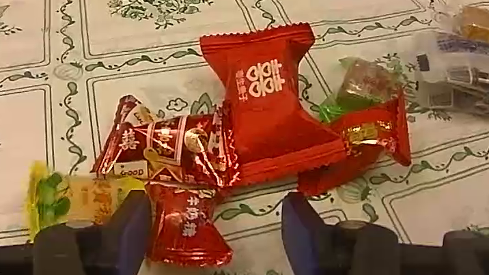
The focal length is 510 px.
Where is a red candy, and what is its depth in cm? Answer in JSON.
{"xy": [191, 151], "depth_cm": 17.9}
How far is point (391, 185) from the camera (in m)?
0.187
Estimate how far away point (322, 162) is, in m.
0.177
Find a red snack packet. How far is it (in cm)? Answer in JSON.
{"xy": [278, 138], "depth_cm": 18.0}
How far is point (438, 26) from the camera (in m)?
0.261
